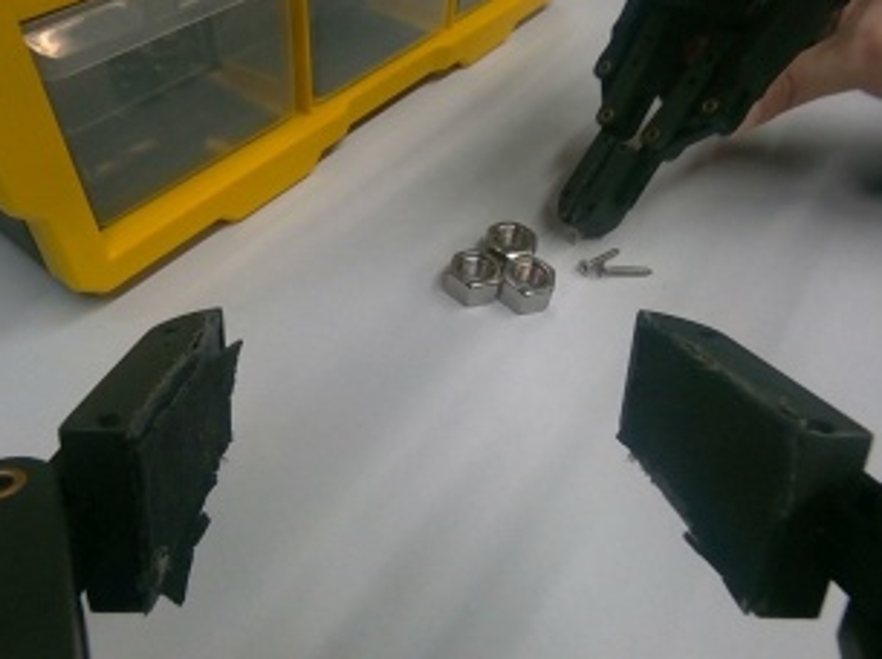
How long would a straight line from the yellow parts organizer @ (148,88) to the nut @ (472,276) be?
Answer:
144 millimetres.
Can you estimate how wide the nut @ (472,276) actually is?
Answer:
21 millimetres.
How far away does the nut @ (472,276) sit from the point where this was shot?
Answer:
261 millimetres.
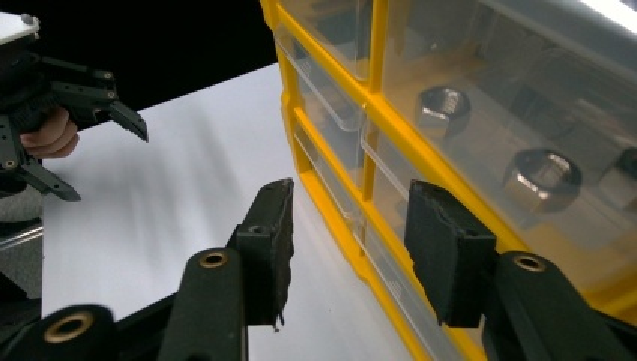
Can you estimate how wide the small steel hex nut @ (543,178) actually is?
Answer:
22 millimetres.
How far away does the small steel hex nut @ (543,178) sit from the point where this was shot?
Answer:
100 millimetres.
